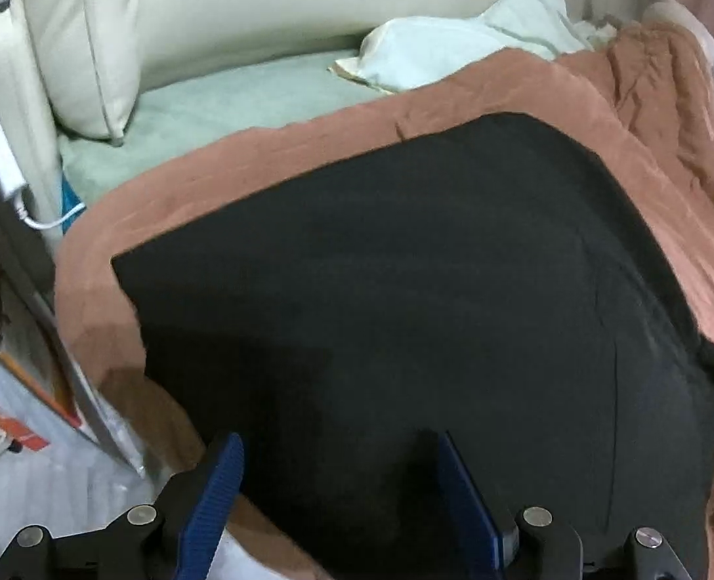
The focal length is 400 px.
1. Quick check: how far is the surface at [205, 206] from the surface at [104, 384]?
122 mm
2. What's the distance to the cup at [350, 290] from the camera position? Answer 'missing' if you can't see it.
missing
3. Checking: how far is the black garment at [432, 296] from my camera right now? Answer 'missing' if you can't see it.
160 mm
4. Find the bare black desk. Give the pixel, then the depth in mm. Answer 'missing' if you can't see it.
missing
